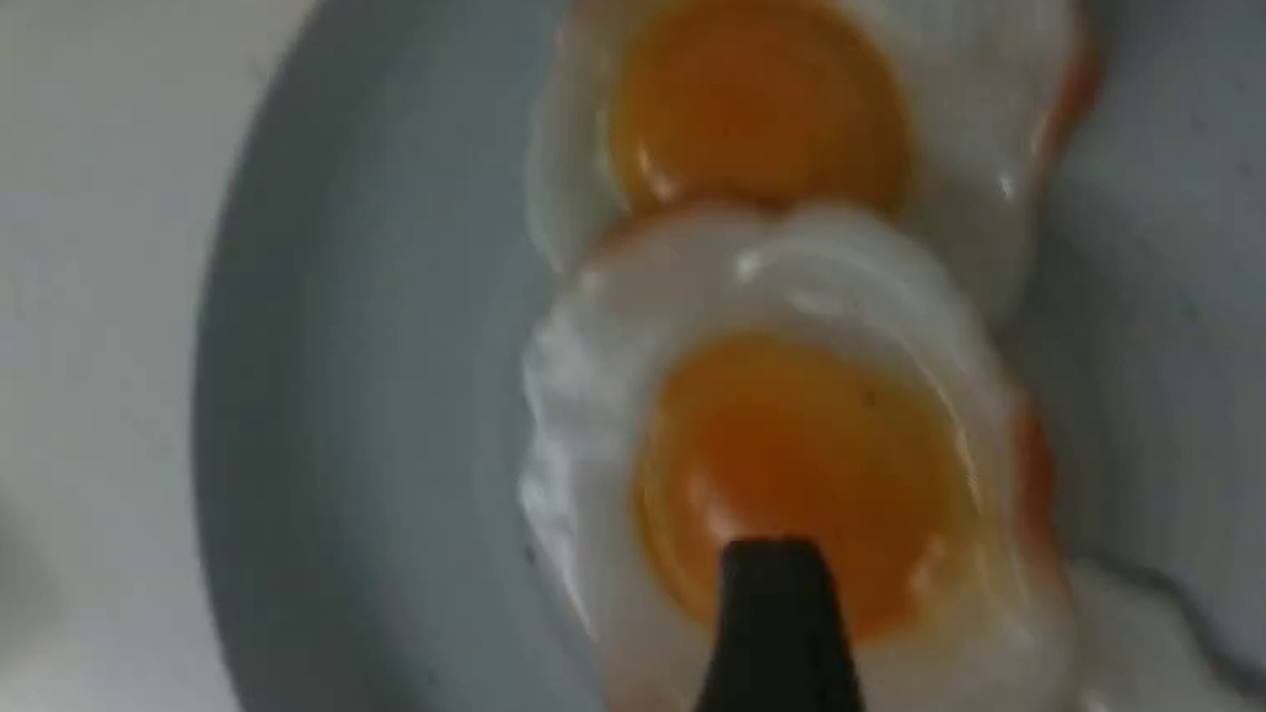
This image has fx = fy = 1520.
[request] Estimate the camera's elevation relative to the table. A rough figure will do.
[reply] 8 inches
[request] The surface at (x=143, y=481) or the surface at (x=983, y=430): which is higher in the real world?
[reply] the surface at (x=983, y=430)
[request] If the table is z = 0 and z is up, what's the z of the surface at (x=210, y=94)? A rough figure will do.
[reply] 0 inches
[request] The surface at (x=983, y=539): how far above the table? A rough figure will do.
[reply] 1 inch
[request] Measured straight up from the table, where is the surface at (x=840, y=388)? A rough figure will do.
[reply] 1 inch
